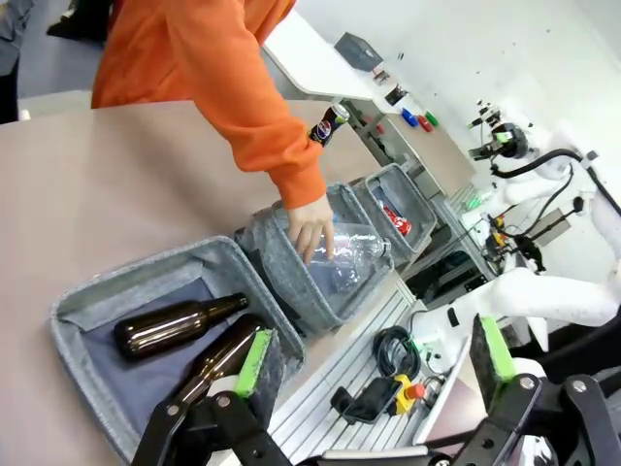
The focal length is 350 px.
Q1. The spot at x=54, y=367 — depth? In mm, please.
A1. 315

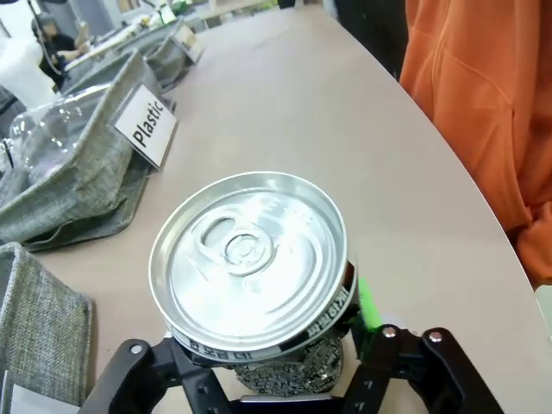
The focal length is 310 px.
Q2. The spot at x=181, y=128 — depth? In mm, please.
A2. 410

